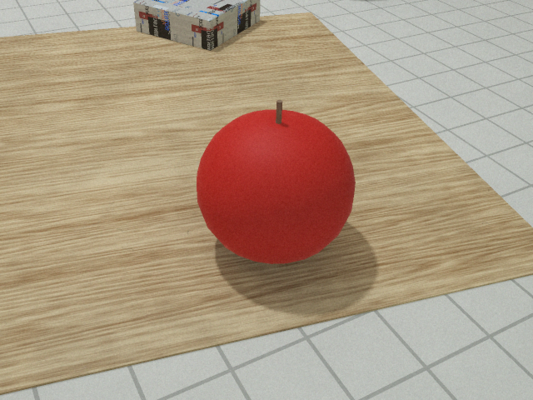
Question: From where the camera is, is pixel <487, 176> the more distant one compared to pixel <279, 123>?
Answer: Yes

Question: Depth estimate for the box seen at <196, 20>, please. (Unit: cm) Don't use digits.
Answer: Forty-six centimetres

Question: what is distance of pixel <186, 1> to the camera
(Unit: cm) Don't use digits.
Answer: Forty-nine centimetres

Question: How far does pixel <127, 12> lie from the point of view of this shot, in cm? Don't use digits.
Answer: Fifty-four centimetres

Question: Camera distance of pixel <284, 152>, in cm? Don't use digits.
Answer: Twenty-four centimetres

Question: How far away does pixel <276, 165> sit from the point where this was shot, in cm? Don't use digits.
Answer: Twenty-three centimetres

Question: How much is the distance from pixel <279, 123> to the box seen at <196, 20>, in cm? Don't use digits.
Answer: Twenty-five centimetres

